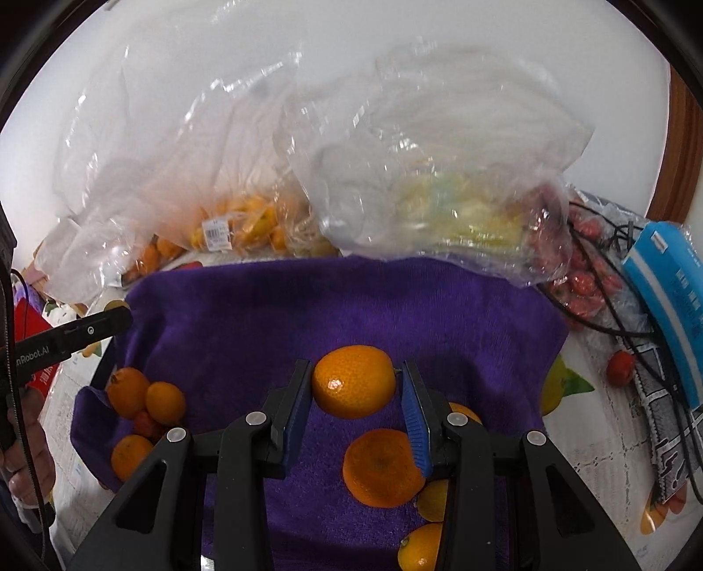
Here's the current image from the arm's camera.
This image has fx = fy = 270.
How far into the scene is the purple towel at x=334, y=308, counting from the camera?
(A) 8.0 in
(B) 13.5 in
(A)
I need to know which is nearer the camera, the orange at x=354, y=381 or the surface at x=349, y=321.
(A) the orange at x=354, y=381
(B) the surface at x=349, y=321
(A)
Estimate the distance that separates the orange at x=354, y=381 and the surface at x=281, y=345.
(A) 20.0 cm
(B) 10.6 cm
(B)
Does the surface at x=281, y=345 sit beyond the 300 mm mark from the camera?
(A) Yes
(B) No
(B)
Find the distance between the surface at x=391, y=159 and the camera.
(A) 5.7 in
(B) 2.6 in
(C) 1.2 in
(A)
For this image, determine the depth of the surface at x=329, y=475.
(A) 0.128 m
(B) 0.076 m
(A)
